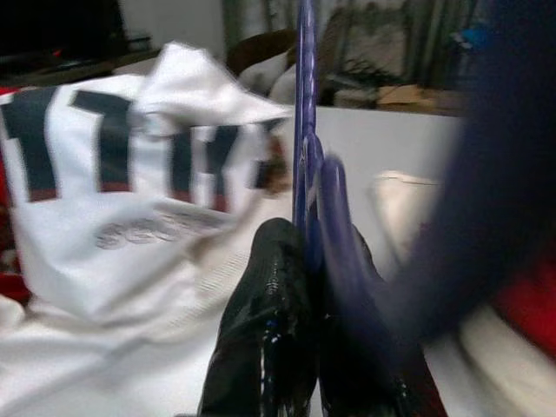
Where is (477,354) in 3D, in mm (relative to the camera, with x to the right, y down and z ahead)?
(121, 90, 212)

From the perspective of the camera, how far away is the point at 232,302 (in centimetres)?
6.7

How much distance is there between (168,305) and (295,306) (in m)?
0.161

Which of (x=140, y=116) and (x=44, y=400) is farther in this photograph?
(x=140, y=116)

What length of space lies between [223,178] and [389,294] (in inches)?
8.51

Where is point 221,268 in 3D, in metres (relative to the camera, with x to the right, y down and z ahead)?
(-0.038, 0.042, 0.231)

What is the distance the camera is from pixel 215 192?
266 mm

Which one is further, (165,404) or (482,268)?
(165,404)

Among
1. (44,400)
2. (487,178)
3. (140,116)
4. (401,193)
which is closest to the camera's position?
(487,178)

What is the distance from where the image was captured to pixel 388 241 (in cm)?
31.8

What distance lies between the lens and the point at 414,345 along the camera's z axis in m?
0.071

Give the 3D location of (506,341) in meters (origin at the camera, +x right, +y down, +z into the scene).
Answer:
(0.140, 0.084, 0.215)

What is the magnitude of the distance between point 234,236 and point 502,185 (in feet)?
0.695

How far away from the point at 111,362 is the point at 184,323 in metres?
0.042

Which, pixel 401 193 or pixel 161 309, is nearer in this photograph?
pixel 161 309

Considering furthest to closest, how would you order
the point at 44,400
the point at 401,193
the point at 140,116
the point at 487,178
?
the point at 401,193 > the point at 140,116 > the point at 44,400 > the point at 487,178

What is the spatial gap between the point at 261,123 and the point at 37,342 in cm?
22.2

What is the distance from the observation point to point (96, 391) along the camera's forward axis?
18.0 centimetres

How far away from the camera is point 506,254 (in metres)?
0.068

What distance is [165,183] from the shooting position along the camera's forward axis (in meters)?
0.234

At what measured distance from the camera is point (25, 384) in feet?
0.589

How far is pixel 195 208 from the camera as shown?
249 millimetres
